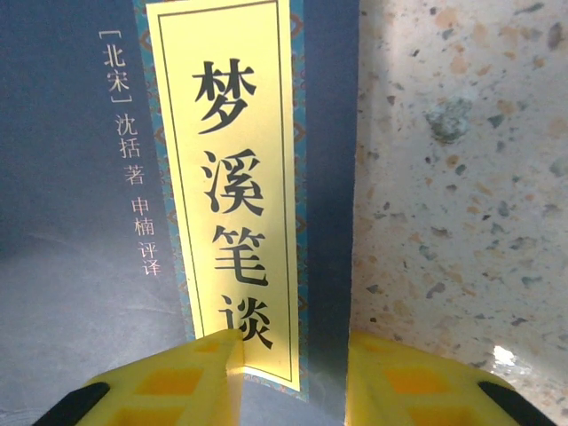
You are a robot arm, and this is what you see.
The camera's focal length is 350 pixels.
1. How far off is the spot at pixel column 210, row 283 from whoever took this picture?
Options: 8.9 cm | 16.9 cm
8.9 cm
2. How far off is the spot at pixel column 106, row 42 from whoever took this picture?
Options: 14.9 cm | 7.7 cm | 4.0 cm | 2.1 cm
7.7 cm
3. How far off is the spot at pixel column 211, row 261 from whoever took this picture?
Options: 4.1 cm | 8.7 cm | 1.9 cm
8.7 cm
